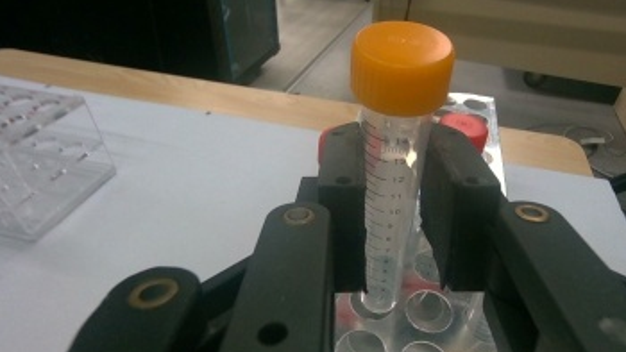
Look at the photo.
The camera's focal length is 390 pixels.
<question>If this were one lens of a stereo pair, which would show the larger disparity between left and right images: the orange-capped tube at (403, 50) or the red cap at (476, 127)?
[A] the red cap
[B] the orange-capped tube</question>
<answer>[B] the orange-capped tube</answer>
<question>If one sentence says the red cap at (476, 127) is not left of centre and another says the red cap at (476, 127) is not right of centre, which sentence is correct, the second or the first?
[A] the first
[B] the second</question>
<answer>[A] the first</answer>
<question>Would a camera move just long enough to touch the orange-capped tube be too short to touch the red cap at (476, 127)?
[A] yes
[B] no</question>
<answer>[A] yes</answer>
